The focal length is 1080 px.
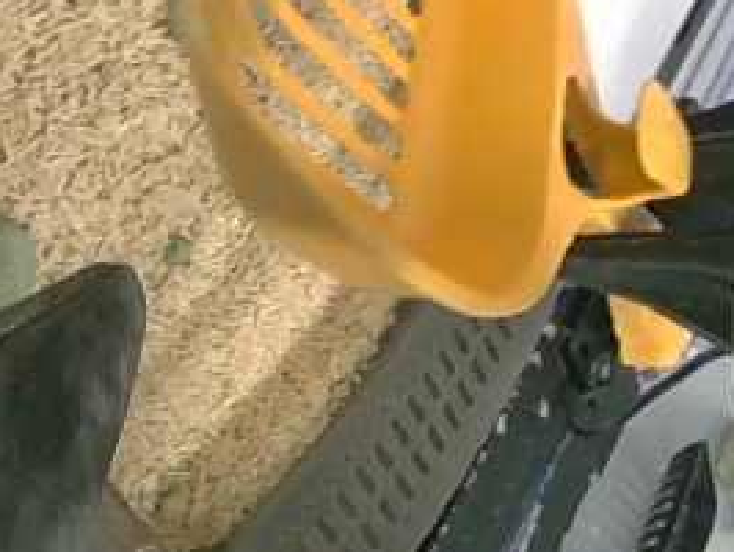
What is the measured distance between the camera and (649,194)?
0.21m

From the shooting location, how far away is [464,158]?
20.4cm

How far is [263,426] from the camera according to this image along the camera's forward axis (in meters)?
0.39

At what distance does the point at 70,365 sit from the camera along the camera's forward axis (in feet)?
0.42

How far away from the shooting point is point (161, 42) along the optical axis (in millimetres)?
319

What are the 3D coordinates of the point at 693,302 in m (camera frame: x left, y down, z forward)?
(-0.074, 0.006, 0.239)

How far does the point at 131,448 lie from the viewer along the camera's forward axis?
0.35 metres

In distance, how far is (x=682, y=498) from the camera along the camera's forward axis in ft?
2.29

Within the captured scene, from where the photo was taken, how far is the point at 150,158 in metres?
0.32

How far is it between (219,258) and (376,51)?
0.17m

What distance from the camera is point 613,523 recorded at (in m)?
0.67

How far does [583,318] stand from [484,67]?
15.41 inches

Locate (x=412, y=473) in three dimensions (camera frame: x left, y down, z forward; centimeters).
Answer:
(-1.6, 6.3, 36.0)

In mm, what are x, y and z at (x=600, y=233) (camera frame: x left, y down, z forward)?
(-51, -10, 235)
